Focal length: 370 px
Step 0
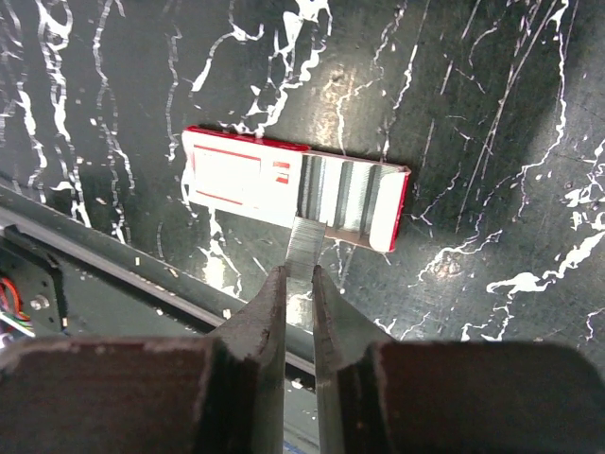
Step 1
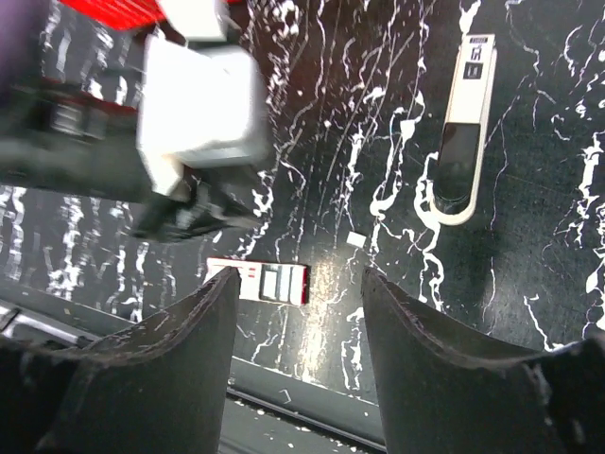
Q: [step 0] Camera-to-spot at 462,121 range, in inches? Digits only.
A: 6
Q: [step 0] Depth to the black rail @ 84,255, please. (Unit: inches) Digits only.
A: 12
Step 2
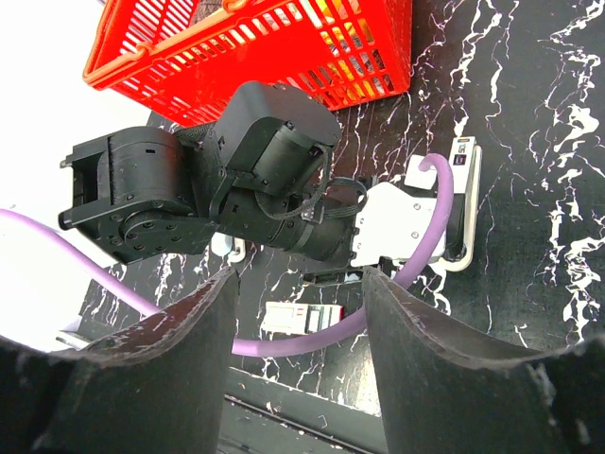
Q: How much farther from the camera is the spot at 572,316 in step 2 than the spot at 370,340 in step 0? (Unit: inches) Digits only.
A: 11
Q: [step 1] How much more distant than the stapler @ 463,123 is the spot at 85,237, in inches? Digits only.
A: 9
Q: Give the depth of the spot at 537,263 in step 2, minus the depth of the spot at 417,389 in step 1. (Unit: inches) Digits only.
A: 12
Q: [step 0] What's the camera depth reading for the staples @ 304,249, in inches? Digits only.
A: 6
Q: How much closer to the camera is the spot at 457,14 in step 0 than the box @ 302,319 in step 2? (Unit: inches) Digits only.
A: 14
